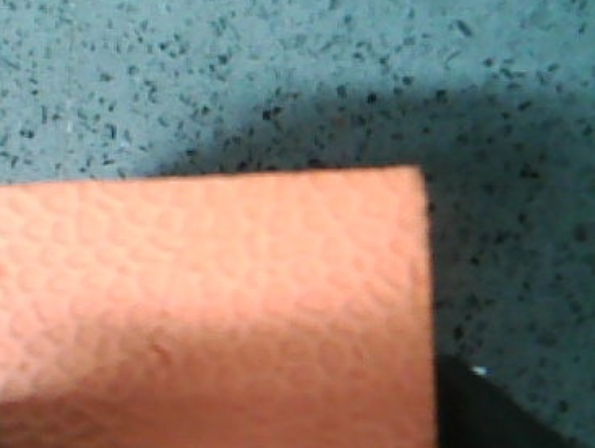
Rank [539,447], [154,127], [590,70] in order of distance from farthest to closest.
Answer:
[154,127] → [590,70] → [539,447]

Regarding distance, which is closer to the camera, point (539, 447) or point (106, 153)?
point (539, 447)

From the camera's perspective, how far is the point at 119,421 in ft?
0.313

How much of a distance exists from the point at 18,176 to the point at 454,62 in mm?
102

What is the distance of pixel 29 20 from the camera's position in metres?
0.184

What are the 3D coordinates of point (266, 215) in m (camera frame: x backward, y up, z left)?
(-0.102, 0.001, 0.004)

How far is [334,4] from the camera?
6.56 inches

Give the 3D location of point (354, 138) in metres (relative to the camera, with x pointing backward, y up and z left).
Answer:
(-0.166, 0.018, -0.012)

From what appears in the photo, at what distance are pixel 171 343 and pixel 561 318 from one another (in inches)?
3.51

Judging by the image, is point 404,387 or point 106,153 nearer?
point 404,387

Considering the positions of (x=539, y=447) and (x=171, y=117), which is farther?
(x=171, y=117)

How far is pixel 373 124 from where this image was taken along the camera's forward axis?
16.5cm

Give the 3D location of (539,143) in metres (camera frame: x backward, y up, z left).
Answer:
(-0.158, 0.015, -0.046)

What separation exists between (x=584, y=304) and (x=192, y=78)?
91 mm

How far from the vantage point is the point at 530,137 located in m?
0.158

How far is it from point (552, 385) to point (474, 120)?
0.052 m

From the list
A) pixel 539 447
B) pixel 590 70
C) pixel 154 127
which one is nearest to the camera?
pixel 539 447

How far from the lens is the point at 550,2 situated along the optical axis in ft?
0.516

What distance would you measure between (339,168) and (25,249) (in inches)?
3.27

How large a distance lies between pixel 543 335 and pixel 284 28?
8.0 cm

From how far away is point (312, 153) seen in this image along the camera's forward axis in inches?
6.62

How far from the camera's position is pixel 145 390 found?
95 mm

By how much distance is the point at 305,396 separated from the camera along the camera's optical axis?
0.318 feet
